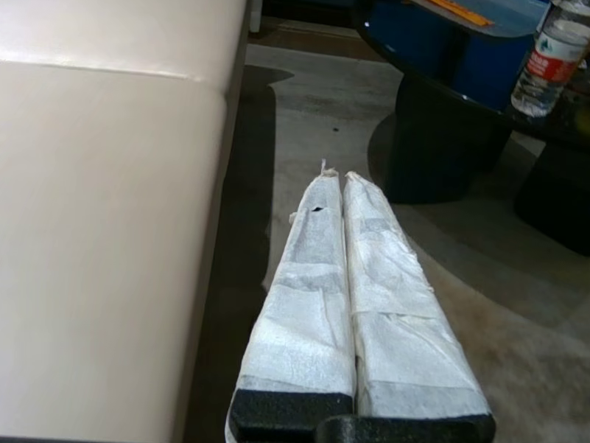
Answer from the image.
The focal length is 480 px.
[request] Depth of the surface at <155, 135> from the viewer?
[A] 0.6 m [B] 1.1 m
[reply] [A] 0.6 m
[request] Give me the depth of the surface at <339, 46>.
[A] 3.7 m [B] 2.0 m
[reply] [B] 2.0 m
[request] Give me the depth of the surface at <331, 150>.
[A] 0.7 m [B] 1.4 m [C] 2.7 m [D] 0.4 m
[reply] [B] 1.4 m
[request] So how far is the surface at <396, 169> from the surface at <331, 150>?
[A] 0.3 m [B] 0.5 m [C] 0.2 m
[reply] [A] 0.3 m
